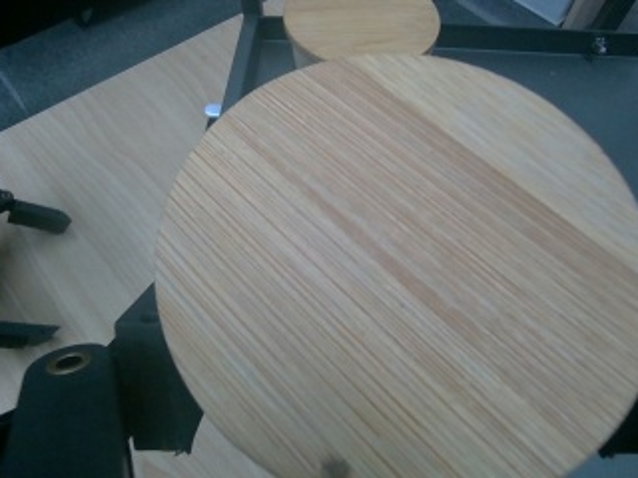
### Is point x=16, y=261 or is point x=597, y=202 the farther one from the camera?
point x=16, y=261

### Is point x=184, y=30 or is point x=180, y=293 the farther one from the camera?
point x=184, y=30

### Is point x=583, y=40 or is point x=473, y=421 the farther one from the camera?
point x=583, y=40

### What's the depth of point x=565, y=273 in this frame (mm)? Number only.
60

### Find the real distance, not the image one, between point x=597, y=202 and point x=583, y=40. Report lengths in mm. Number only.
289

